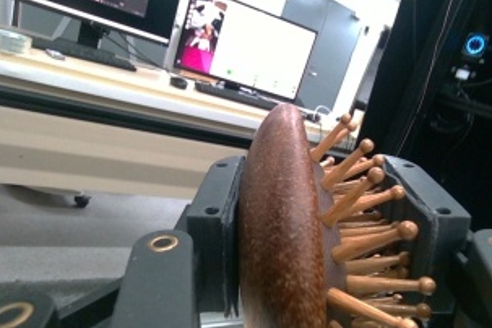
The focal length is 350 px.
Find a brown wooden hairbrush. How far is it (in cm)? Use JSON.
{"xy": [296, 257], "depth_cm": 7.1}
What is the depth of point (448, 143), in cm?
136.9
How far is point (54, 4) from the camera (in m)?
1.318
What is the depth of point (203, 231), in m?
0.081
